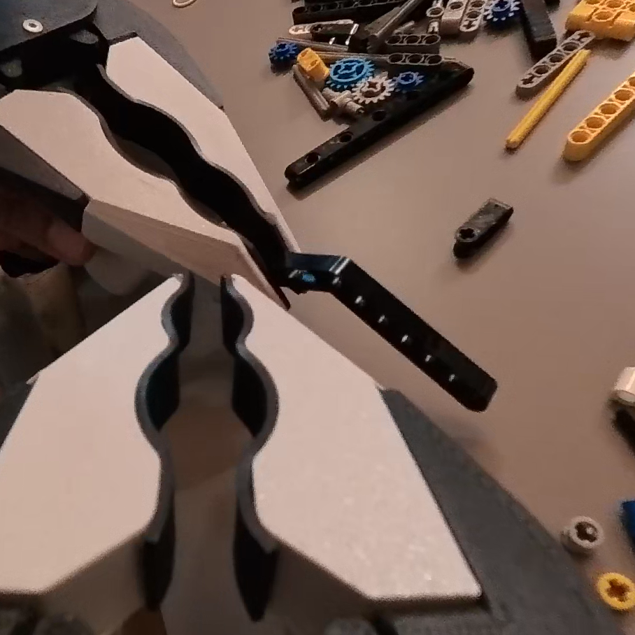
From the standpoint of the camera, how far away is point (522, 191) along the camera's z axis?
0.22 meters

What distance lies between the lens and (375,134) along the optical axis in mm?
238

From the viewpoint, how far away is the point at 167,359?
98mm

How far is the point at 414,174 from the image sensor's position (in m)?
0.23

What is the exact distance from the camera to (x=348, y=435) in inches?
3.43

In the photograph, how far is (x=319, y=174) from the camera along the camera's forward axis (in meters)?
0.23

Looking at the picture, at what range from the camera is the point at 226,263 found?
0.522 ft

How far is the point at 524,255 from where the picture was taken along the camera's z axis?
0.20m
